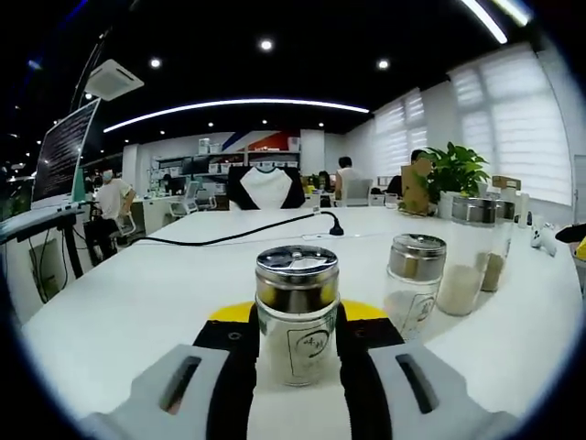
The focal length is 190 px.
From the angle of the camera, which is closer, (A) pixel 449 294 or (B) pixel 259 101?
(A) pixel 449 294

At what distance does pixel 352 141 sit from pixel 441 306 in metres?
5.484

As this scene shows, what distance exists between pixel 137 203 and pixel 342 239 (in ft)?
11.307

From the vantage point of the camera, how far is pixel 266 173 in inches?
44.96

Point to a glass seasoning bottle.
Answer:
(295, 316)

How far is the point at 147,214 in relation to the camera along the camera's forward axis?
94.83 inches

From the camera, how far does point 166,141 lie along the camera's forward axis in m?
4.357

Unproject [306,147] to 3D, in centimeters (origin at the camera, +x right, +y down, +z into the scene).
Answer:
(18.2, -190.1, 498.9)

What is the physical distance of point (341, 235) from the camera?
0.470m

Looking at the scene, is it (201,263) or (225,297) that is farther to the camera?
(201,263)

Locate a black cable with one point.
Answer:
[226,240]

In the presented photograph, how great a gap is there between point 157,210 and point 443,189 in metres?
3.477

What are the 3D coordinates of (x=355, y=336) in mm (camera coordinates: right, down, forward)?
(24, 51, 68)

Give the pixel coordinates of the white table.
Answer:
(119, 302)

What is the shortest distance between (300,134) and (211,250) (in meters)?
5.147

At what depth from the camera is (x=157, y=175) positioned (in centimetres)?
427.8

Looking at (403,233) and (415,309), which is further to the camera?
(403,233)

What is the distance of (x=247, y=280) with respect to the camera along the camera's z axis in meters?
0.244

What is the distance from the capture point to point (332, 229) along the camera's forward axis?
18.65 inches

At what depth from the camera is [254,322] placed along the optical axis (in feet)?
0.288
